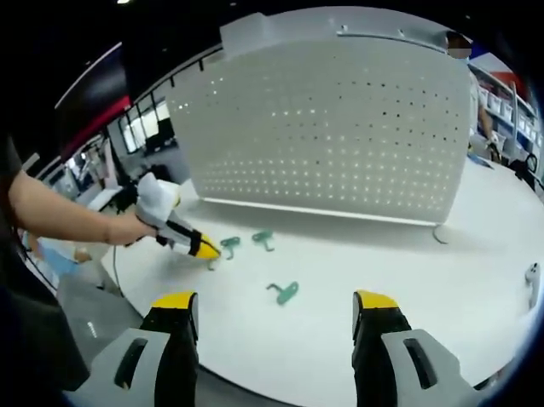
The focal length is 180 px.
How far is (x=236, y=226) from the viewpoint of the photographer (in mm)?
428

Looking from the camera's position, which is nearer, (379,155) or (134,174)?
(379,155)

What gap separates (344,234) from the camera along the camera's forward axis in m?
0.34

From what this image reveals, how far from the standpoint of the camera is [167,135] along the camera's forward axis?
7.966 feet

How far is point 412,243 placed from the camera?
27.8cm

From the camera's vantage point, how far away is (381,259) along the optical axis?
0.27 metres

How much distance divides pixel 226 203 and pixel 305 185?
0.26 m

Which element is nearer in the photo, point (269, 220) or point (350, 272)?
point (350, 272)

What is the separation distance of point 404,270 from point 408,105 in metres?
0.28

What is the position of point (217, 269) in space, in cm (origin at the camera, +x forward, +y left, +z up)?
(32.5, 10.6, -12.8)

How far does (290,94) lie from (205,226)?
37.1 centimetres

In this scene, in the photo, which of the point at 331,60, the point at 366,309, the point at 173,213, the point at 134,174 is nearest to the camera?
the point at 366,309

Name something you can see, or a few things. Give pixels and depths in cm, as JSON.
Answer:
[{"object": "pegboard", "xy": [340, 135], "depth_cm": 29.5}]

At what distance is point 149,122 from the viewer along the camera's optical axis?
3923 millimetres

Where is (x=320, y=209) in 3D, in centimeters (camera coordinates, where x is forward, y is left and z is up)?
(40.9, -11.2, -1.5)

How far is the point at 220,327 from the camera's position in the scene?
0.22 metres

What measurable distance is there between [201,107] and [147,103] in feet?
17.66

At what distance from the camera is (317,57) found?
0.734ft
